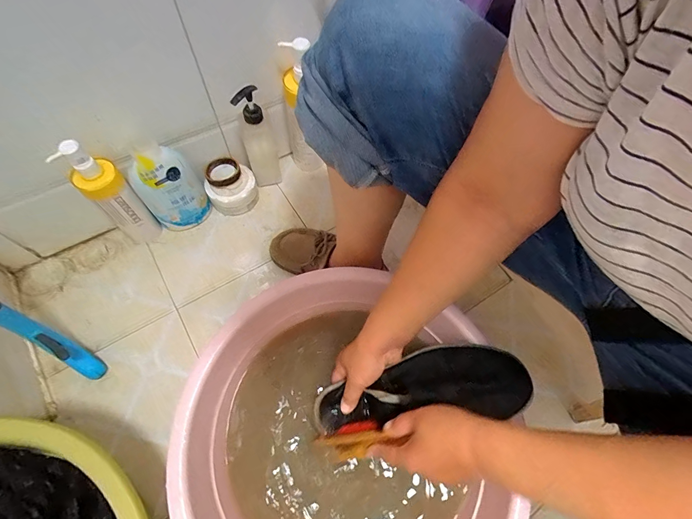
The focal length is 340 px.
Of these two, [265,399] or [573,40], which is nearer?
[573,40]

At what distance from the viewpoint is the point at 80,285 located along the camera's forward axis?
66.4 centimetres

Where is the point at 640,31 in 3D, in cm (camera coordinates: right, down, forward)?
(14.8, -11.4, 16.9)

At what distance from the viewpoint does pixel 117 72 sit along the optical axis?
425 millimetres

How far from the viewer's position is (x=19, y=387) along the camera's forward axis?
0.578 m

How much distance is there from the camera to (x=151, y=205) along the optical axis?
2.096 feet

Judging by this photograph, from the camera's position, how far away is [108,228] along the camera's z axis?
0.729 meters

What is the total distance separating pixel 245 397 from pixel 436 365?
10.76 inches

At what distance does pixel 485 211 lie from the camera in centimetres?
29.9

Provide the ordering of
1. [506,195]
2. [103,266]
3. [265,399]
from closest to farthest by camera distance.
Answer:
[506,195], [265,399], [103,266]

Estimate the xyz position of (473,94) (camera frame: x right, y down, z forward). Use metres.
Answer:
(0.113, -0.147, 0.299)

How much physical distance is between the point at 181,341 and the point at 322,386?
0.283 m

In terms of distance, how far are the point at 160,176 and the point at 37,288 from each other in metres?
0.348

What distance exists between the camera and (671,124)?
16.8cm

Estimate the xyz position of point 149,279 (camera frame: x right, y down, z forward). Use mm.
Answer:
(-392, 40, 672)

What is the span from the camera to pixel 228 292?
0.682m

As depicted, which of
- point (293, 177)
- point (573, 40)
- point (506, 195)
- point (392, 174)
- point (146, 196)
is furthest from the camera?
point (293, 177)

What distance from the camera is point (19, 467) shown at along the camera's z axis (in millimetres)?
409

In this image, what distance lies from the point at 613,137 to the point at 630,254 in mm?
75

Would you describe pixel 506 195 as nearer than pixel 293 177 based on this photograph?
Yes

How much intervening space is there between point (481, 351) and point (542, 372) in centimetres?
27.2

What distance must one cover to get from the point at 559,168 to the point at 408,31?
164 millimetres

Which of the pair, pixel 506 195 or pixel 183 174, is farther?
pixel 183 174
